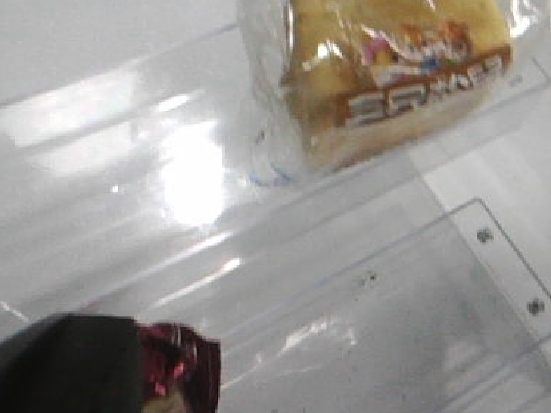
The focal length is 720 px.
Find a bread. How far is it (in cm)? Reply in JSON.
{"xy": [399, 39], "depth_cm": 22.7}
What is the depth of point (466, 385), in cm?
36.7
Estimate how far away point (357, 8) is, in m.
0.229
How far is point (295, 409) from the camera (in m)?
0.343
